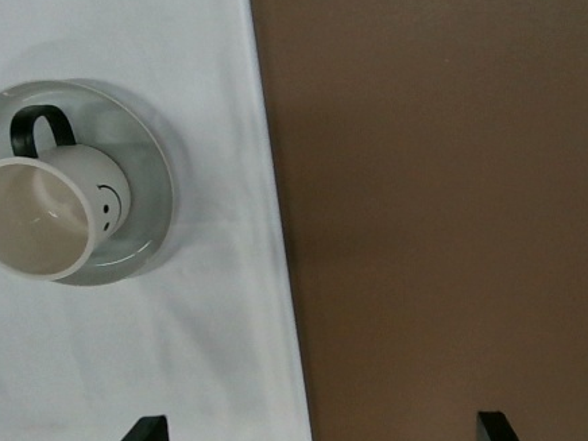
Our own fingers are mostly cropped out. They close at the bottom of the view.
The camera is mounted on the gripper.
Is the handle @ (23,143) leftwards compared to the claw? Yes.
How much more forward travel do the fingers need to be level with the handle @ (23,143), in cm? 22.8 cm.
